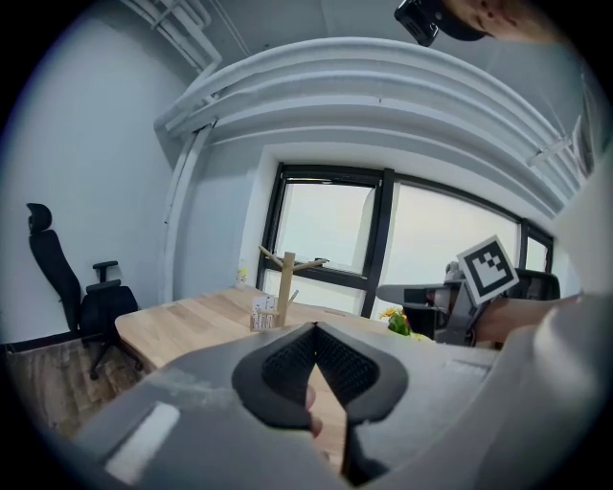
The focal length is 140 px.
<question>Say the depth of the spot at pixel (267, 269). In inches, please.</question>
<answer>It's about 48.9 inches away.</answer>
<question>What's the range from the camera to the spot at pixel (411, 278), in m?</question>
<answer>Close to 0.986 meters.</answer>
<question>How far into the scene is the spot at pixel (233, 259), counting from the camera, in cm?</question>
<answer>Estimated at 95.0 centimeters.</answer>
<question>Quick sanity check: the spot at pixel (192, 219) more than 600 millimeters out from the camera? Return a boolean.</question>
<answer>True</answer>
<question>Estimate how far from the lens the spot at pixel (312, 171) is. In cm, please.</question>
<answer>About 113.7 centimeters.</answer>
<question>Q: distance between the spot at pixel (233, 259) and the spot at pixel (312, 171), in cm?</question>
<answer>That's roughly 94.3 centimeters.</answer>
